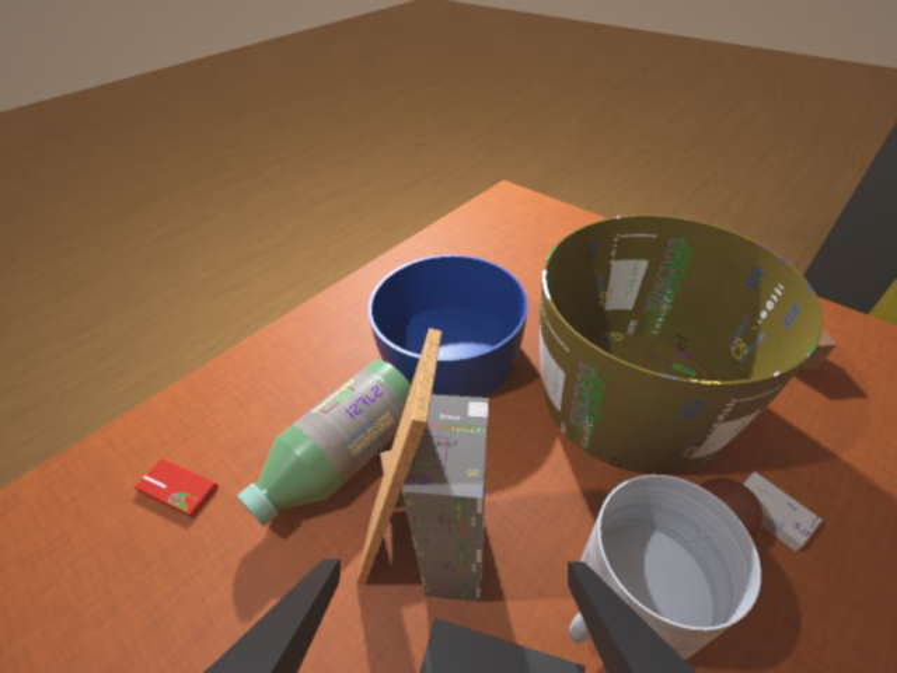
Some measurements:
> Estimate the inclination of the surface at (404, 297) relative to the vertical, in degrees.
about 6 deg
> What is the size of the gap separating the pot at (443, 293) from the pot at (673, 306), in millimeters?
about 14 millimetres
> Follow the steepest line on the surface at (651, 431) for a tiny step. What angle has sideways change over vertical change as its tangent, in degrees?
about 6 deg
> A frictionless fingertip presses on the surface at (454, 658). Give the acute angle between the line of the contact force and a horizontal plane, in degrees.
about 90 deg
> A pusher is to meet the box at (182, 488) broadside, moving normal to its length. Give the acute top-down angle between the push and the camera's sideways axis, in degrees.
about 64 deg
